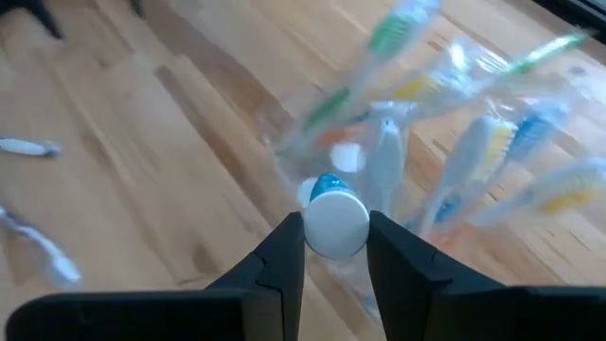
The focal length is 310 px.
Please report the distance between the lens and the point at x=195, y=280. Give it in inches.
=> 10.7 in
What's the distance from my viewpoint to the point at x=82, y=228 in inches?
=> 11.6 in
Work out how far the point at x=195, y=280 is from the white cap located at x=336, y=224. Give it in inches.
=> 8.7 in
How much is the distance from the point at x=258, y=249 to the point at x=125, y=270 in inches?
=> 10.5 in
How far back from the lens is the white cap located at x=336, y=224 in inches?
=> 3.9 in
If I'm looking through this camera, how far away is the point at x=406, y=266 in inches?
=> 2.7 in
the point at x=125, y=270 further than 21 in from cam
=> No
Measure how far the point at x=82, y=228 and the point at x=406, y=266 are from each other. Give it in inches.
=> 13.1 in
